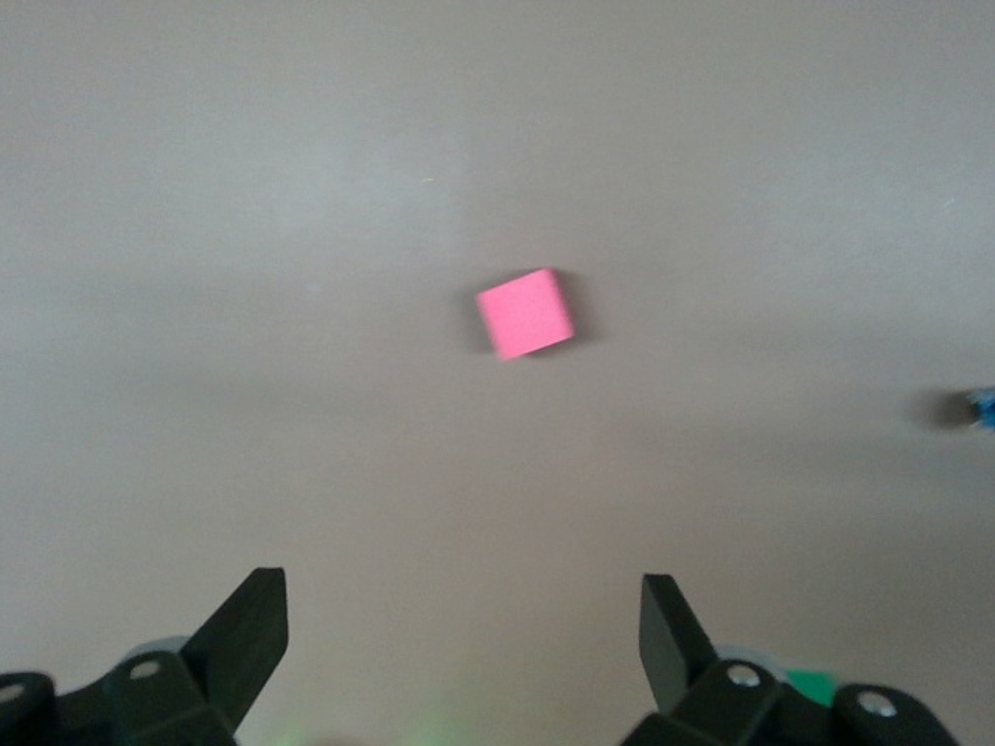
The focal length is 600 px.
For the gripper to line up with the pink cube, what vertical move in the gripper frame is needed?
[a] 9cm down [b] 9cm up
[b] 9cm up

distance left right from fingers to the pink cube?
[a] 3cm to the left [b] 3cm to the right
[b] 3cm to the right

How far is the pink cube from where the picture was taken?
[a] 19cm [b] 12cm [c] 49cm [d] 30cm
[c] 49cm

